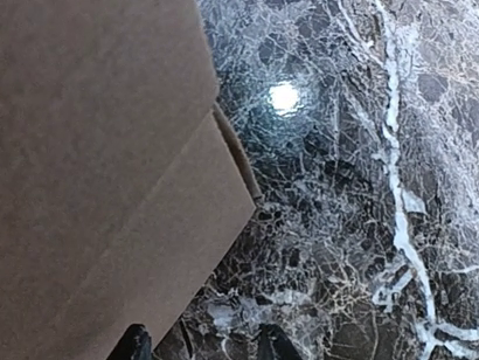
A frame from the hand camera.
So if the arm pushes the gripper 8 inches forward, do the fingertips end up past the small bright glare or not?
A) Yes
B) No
A
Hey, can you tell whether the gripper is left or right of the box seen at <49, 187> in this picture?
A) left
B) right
B
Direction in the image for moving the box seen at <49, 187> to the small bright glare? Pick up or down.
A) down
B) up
B
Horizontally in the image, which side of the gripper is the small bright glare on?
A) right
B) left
A
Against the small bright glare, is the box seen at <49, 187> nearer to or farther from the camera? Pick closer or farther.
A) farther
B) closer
B
